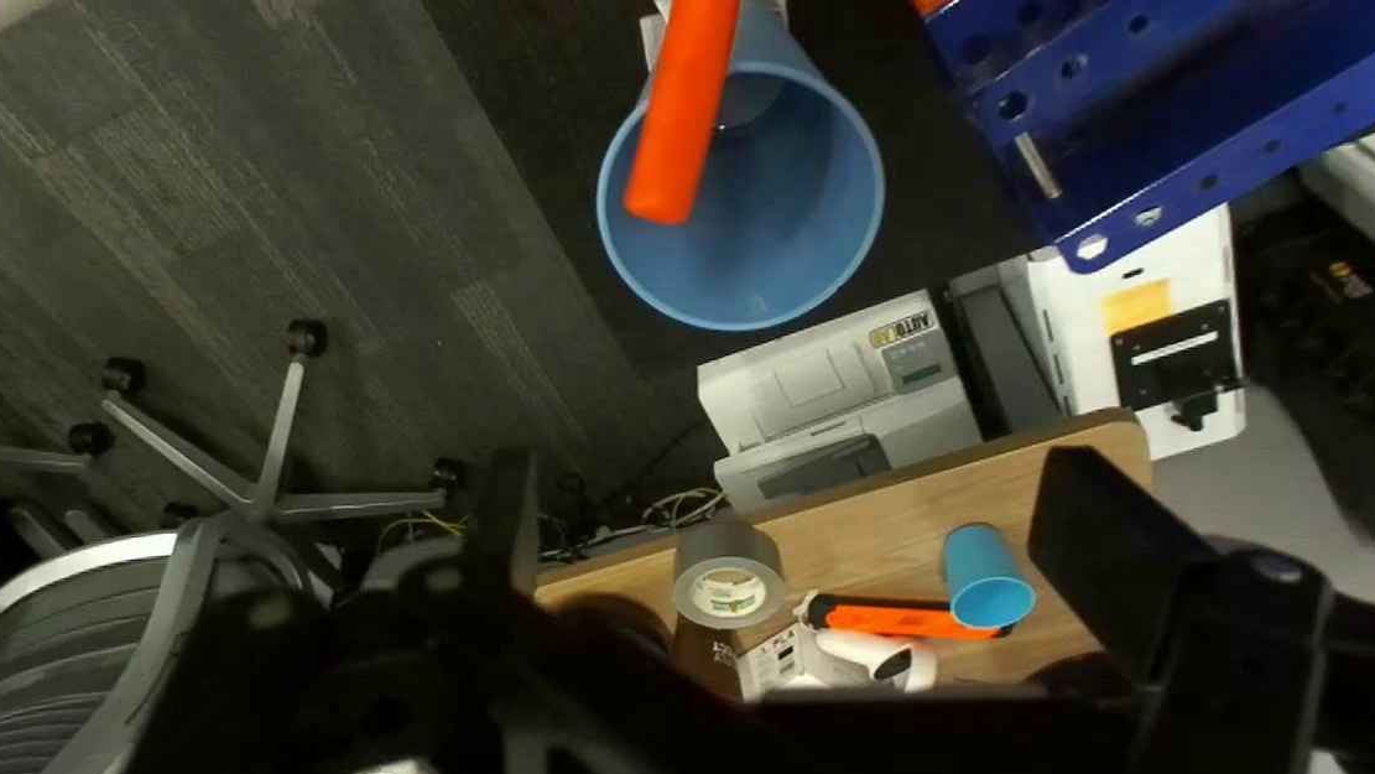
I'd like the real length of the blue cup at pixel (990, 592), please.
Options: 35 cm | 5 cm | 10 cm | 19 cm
10 cm

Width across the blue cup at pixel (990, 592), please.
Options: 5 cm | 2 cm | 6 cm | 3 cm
6 cm

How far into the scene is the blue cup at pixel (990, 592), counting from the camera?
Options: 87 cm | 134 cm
87 cm

